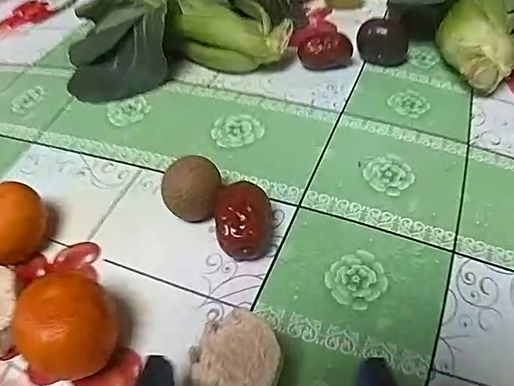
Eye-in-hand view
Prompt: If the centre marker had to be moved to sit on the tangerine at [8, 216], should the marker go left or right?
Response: left

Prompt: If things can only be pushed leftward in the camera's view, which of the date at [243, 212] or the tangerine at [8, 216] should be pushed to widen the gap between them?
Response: the tangerine

